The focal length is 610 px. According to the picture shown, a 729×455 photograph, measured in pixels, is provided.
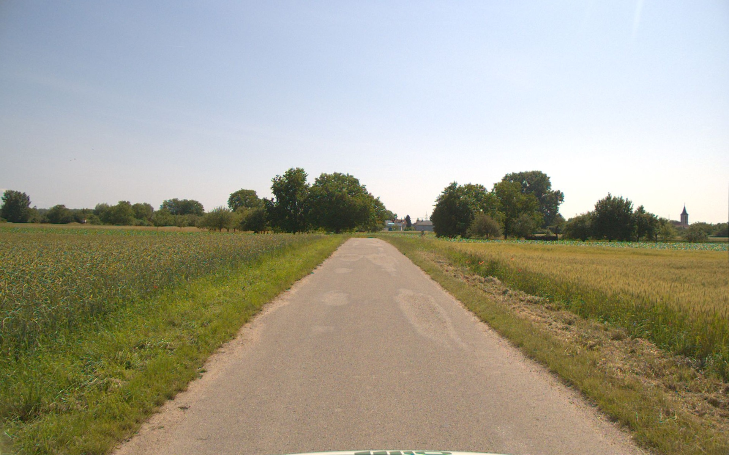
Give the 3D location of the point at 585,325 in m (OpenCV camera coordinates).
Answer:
(3.29, 1.48, 9.37)

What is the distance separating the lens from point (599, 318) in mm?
9374

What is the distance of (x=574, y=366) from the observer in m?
6.43

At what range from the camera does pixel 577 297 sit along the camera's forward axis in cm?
1100

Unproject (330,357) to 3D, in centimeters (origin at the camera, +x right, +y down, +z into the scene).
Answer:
(-47, 151, 725)

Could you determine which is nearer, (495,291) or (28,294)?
(28,294)

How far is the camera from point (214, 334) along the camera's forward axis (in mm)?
8002

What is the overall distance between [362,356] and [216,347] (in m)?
1.78

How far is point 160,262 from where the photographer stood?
42.1 ft

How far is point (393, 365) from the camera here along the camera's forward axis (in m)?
6.84

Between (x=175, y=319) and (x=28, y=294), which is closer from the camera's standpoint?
(x=28, y=294)

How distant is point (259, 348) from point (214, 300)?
3835mm

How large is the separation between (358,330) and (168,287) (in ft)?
12.8

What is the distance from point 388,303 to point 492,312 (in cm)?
239

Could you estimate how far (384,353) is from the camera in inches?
294

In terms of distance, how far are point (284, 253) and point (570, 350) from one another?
18.8m

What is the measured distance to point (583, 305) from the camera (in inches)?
417

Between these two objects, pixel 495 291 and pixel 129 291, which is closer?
pixel 129 291

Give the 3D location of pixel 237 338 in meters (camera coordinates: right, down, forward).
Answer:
(-1.81, 1.50, 8.35)

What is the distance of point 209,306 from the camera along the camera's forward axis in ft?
34.8

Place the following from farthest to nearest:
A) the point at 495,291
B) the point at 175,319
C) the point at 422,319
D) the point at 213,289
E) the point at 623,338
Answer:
1. the point at 495,291
2. the point at 213,289
3. the point at 422,319
4. the point at 175,319
5. the point at 623,338

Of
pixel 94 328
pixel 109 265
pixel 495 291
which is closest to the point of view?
pixel 94 328

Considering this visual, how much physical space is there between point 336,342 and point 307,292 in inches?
243
